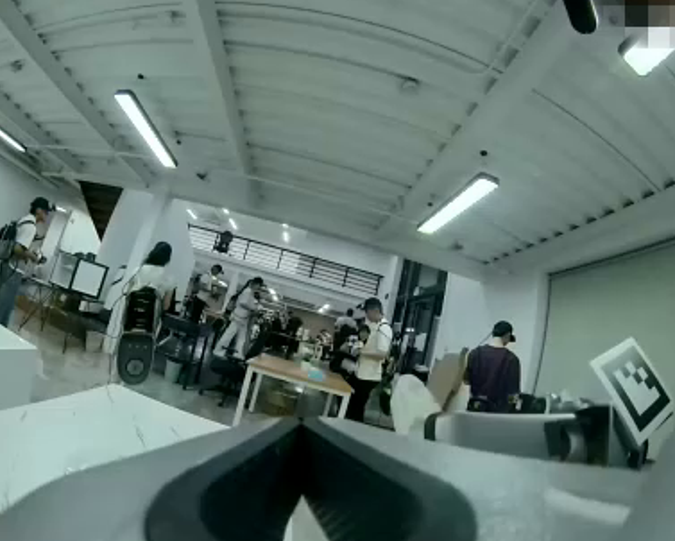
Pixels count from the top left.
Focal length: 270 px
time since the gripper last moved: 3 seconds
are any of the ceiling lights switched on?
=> yes, several are lit
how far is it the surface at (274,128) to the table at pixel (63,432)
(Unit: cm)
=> Best guess: 269 centimeters.
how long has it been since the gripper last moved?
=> 3 seconds
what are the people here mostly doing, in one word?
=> working
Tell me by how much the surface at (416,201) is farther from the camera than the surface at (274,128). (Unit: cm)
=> 63 centimeters behind.
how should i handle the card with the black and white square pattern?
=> hold it by the edges and don't bend it
